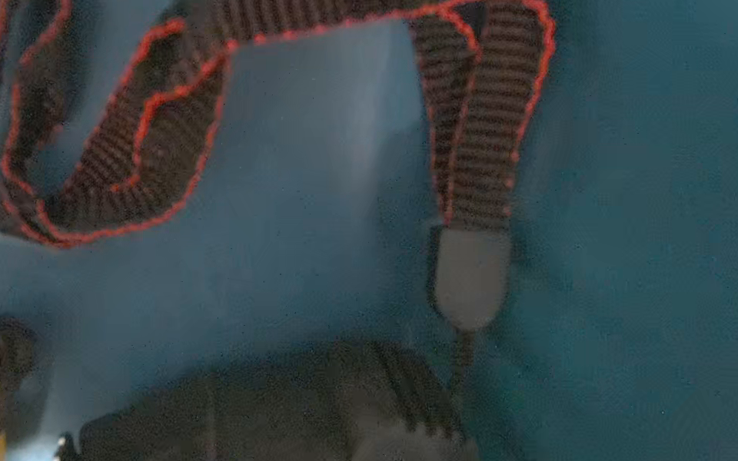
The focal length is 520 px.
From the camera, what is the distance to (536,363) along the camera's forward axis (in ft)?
0.34

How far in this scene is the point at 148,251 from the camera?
88 millimetres

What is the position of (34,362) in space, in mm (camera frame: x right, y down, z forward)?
(-62, 24, 87)

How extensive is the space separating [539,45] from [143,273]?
7.4cm

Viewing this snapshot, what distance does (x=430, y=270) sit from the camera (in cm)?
10.2

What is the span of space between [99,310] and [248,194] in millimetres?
35

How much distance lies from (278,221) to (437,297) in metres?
0.03

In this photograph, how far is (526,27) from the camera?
0.264 ft

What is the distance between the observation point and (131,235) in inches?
3.36

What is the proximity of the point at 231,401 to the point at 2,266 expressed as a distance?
0.05 m

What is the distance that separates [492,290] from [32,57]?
0.09 meters

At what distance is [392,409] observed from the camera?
8.9cm

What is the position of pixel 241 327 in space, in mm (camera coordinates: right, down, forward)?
(-26, 18, 101)

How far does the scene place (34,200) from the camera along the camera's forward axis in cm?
7.2

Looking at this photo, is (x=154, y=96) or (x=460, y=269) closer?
(x=154, y=96)

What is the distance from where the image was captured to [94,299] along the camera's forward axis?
8.8cm

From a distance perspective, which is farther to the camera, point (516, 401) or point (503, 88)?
point (516, 401)

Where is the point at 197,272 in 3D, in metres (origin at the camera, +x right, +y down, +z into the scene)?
(-0.032, 0.008, 0.093)

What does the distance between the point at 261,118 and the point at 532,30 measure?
0.138 feet

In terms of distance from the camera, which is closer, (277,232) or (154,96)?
(154,96)

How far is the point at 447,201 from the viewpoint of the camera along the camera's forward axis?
96 mm
